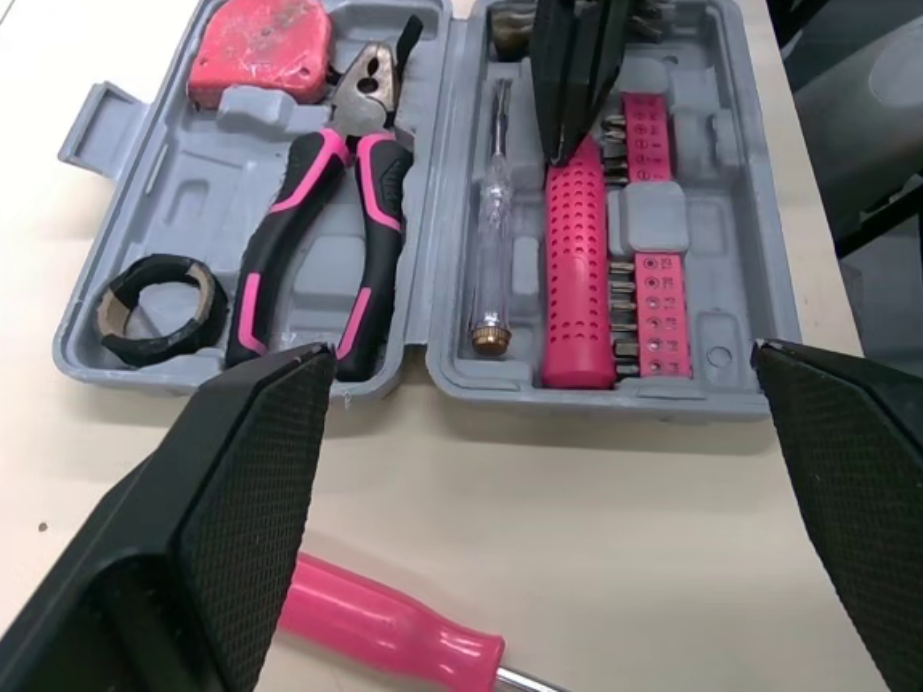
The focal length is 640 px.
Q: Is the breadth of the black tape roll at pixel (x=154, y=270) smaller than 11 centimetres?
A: yes
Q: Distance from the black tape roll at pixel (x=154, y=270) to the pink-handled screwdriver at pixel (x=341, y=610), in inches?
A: 5.4
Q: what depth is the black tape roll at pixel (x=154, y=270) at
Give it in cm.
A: 22.9
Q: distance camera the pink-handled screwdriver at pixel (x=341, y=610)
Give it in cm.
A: 18.1
